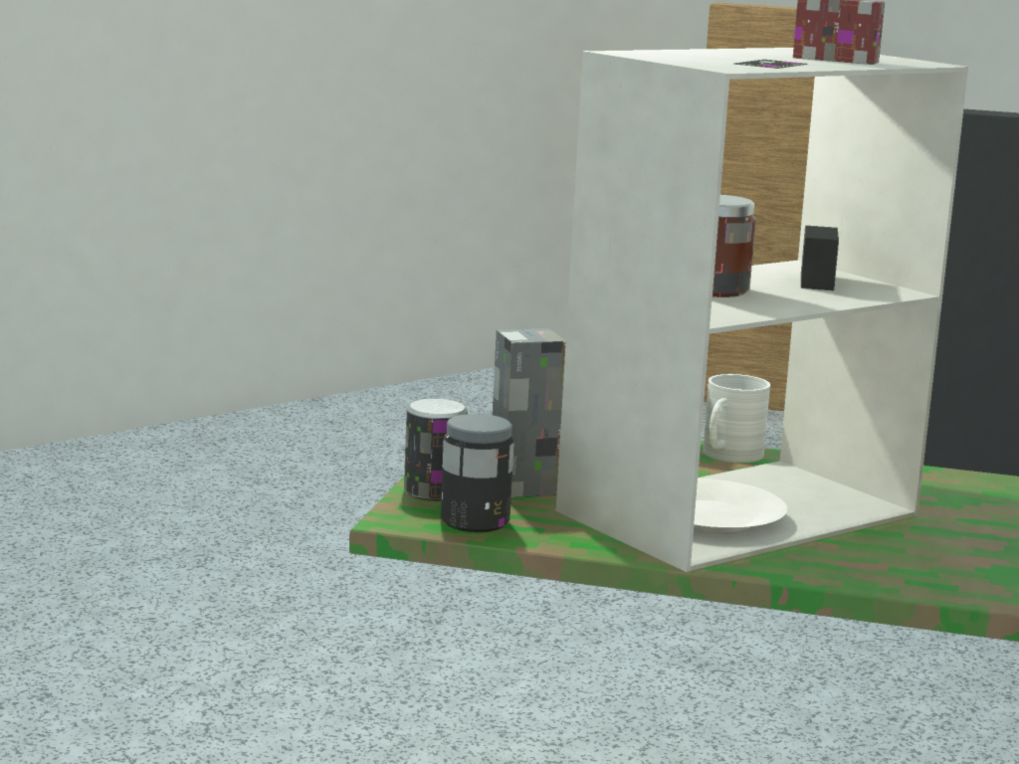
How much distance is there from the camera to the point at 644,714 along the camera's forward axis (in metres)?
3.179

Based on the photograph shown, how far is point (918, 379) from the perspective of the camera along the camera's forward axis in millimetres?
2232

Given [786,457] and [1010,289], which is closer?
[786,457]

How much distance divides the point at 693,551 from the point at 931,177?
1.738 feet

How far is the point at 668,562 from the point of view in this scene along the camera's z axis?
206.3cm

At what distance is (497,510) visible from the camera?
212.6 cm

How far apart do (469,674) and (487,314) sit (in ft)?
7.077

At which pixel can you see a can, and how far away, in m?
(427, 446), 2.209 m

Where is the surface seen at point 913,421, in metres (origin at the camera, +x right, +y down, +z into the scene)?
(0.491, 0.048, 2.248)

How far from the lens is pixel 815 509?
7.388ft

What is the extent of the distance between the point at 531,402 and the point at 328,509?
195.8 centimetres

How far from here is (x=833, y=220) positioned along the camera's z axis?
2.312 meters

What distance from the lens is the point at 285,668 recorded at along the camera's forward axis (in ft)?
10.790

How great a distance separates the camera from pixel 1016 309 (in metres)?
4.225

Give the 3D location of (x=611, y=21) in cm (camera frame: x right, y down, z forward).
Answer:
(29.8, -105.3, 539.2)

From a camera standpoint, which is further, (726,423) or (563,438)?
(726,423)

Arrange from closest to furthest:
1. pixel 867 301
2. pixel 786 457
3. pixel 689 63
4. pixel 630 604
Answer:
pixel 689 63
pixel 867 301
pixel 786 457
pixel 630 604

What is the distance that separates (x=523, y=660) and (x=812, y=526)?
127.8cm
